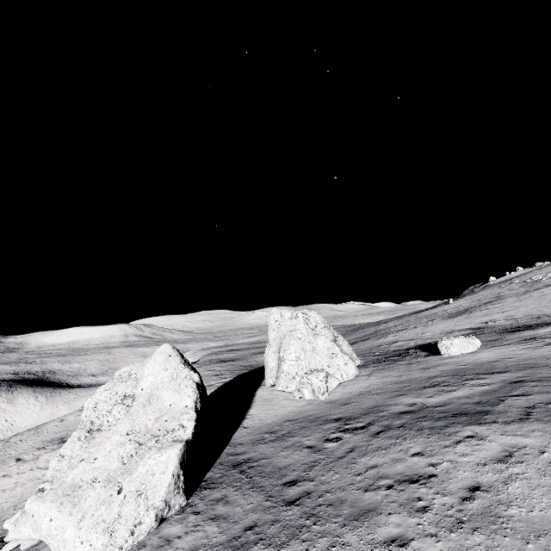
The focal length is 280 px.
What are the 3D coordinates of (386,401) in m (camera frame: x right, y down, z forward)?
(5.46, 6.22, 13.59)

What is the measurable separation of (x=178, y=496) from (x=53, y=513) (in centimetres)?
362

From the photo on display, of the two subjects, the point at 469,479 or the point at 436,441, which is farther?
the point at 436,441

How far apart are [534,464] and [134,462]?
12089 mm

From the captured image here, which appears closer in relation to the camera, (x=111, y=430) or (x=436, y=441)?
(x=436, y=441)

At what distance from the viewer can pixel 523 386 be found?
11281 millimetres

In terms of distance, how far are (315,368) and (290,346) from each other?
2.19 meters

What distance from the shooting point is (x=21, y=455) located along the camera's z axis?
25.4 meters

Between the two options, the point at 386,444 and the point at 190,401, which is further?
the point at 190,401

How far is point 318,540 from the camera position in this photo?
6.52 metres

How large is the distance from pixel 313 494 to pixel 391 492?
2.30 metres

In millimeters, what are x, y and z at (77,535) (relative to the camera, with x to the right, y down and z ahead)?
(-5898, 7714, 8188)

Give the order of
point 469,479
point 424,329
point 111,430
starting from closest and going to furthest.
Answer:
1. point 469,479
2. point 111,430
3. point 424,329

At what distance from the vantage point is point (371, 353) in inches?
1051

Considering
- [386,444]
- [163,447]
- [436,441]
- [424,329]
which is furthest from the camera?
[424,329]

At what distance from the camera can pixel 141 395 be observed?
42.0 feet

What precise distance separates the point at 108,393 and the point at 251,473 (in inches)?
297

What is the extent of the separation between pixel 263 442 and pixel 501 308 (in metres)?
37.1

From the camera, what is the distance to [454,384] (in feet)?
44.2

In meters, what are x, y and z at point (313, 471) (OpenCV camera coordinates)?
(1.32, 6.77, 9.52)

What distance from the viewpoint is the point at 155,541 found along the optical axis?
8.25 meters

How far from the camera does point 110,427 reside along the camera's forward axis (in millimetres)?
11672

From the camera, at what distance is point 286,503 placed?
27.1ft
